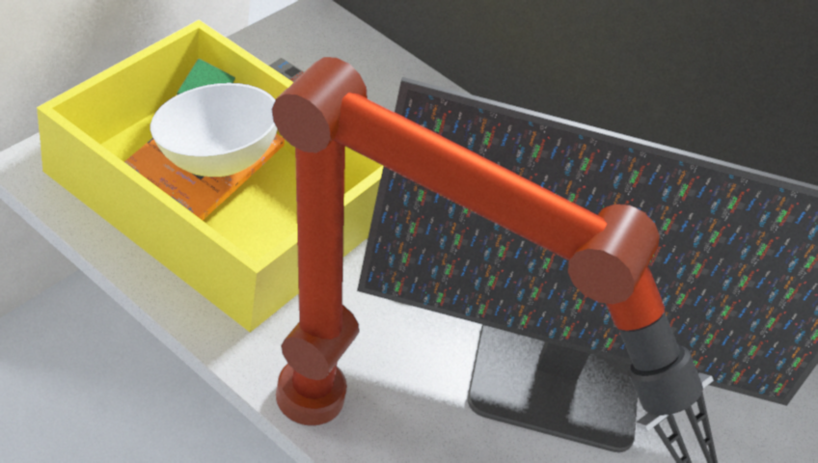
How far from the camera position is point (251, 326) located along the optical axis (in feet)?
4.786

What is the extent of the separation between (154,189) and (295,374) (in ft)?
1.005

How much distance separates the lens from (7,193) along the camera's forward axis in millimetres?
1563

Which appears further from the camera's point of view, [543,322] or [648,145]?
[543,322]

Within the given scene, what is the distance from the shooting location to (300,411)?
4.471 ft

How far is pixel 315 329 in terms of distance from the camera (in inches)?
50.32

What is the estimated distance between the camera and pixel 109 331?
7.099 feet

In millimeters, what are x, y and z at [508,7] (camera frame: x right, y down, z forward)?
(152, -342, 1727)

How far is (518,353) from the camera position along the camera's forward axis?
4.942 feet

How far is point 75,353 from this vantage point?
2.117m

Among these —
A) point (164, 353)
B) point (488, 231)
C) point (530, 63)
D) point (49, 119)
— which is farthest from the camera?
point (164, 353)

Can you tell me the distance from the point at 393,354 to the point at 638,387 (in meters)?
0.451

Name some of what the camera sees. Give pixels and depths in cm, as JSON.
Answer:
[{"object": "bowl", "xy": [215, 128], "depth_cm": 159.7}]

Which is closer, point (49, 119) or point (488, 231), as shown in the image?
point (488, 231)

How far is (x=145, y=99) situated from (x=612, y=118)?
69.6cm

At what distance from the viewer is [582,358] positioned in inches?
57.42

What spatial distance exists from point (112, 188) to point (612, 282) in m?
0.740

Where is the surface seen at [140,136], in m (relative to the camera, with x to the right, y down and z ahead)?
(-0.397, -0.140, 1.673)
